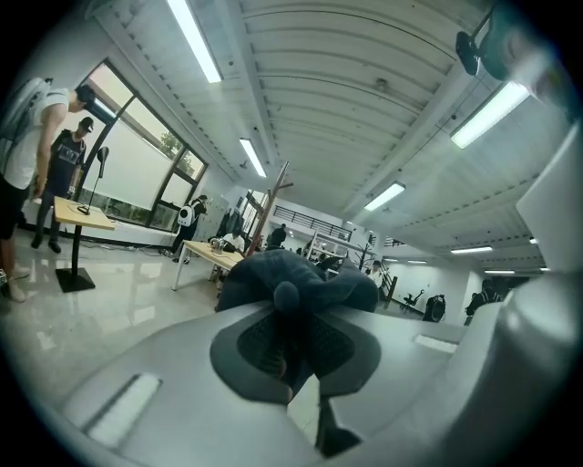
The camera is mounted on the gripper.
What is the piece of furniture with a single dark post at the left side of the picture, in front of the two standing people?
A small wooden-topped table
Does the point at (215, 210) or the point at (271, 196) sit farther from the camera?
The point at (215, 210).
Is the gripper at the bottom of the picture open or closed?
Partly open, with a gap between the jaws
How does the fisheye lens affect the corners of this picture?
The corners are dark because the lens gives a rounded view with black edges.
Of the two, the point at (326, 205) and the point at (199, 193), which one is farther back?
The point at (326, 205).
